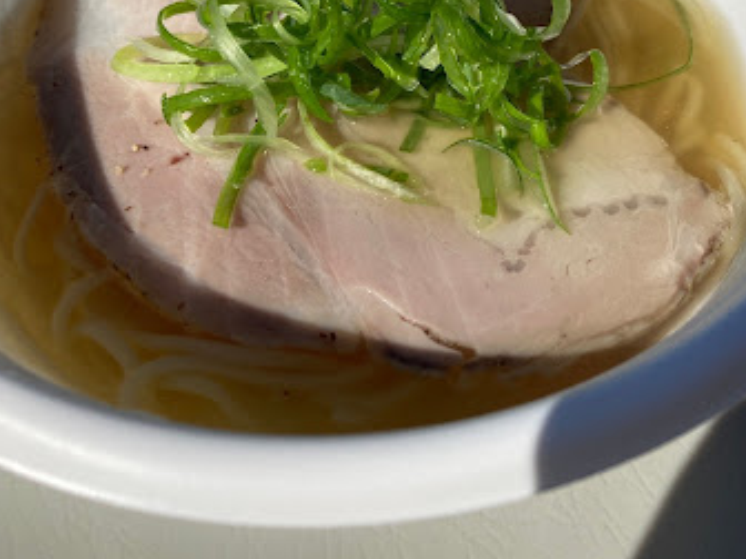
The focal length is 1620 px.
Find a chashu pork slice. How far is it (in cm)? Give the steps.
Pixel: (345, 227)
Edges: (38, 94), (678, 300)
Apparent size = √((678 − 38)² + (300 − 94)²) = 672 px
Real size ≈ 12.0 cm
Depth = focal length × real size / apparent size = 1620 × 12.0 / 672 = 28.9 cm
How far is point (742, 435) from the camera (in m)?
0.271
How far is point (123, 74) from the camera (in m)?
0.313
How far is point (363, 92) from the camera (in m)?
0.302
